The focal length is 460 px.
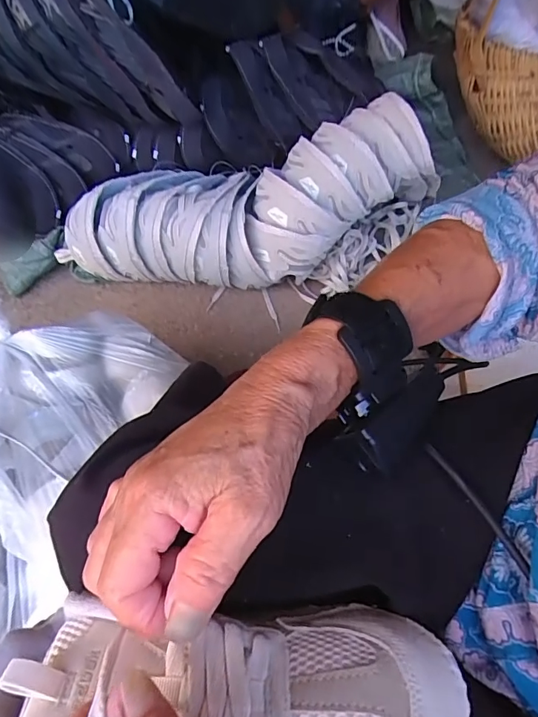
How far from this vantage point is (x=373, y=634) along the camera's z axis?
0.207 meters

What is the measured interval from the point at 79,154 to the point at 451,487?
680mm

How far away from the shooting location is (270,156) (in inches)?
27.94

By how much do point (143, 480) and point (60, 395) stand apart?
0.981 ft

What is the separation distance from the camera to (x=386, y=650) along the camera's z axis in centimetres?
19.8

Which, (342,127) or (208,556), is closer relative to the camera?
(208,556)

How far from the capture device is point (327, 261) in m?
0.680

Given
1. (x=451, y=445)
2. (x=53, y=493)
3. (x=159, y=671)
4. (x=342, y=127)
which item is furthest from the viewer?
(x=342, y=127)

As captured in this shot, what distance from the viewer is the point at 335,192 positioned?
2.027 feet

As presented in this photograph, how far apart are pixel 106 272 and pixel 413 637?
607mm

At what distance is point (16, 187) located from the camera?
0.669m

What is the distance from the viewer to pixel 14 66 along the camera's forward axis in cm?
56.9

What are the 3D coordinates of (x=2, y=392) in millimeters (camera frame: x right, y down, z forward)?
(-252, 32, 437)

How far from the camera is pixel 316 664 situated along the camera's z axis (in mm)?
198

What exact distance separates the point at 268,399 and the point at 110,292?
22.68 inches

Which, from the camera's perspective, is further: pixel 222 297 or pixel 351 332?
pixel 222 297

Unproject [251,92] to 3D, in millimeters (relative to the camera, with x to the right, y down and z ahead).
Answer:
(-25, -387, 673)

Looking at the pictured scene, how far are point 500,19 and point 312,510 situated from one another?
77.5cm

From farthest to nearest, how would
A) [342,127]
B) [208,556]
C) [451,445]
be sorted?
[342,127] → [451,445] → [208,556]

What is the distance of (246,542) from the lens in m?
0.180

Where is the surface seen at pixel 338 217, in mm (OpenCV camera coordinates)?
(94, -192, 627)

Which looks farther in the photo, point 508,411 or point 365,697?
point 508,411
